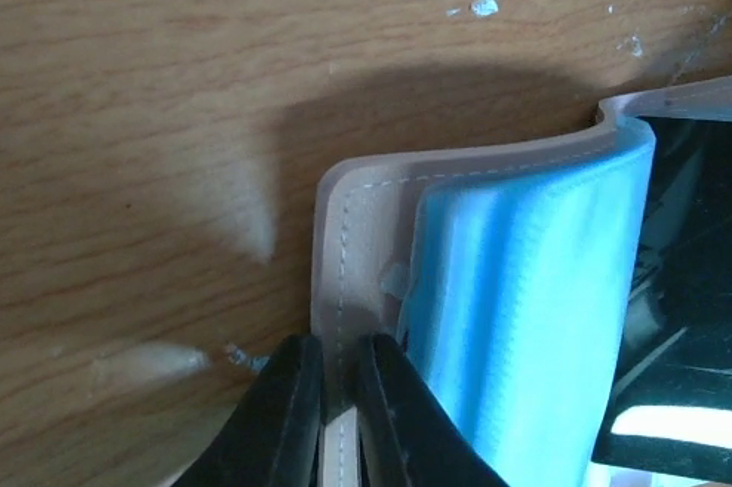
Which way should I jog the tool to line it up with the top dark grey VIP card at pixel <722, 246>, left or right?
right
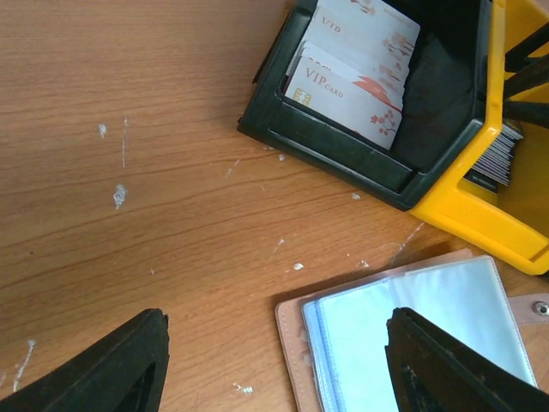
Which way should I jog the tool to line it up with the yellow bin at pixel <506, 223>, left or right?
right
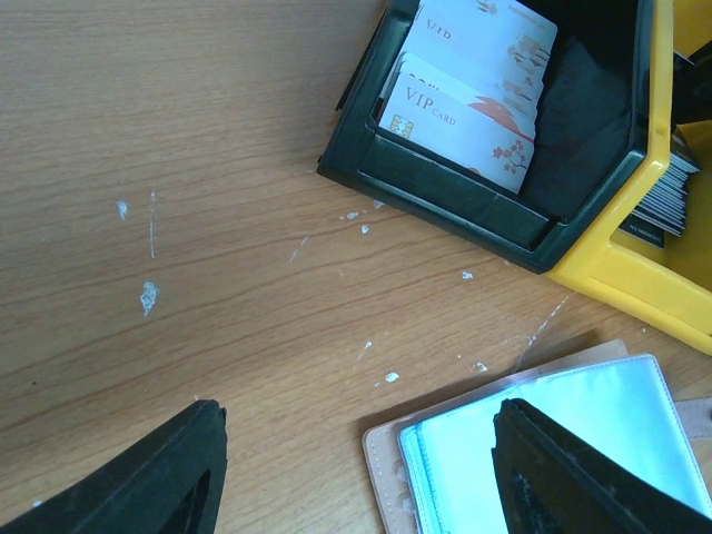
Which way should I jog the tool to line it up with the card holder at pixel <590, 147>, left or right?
right
